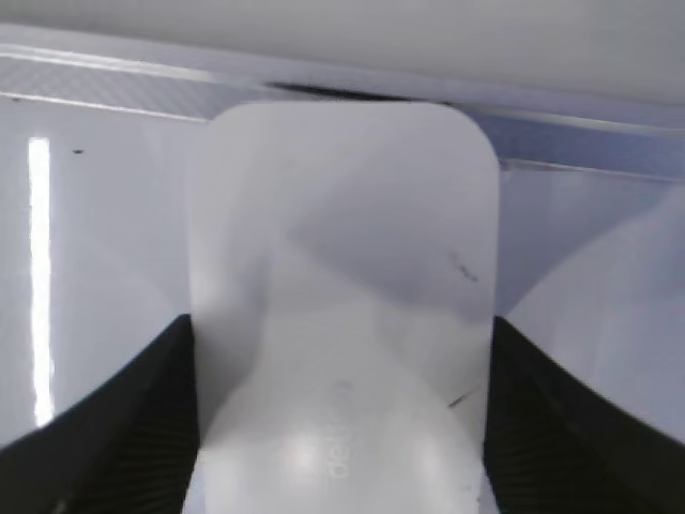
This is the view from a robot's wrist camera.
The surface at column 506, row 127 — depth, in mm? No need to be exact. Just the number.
110
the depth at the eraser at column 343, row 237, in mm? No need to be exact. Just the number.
100
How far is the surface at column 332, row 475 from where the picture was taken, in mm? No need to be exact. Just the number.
108
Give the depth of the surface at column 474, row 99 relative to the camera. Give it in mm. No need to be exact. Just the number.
109
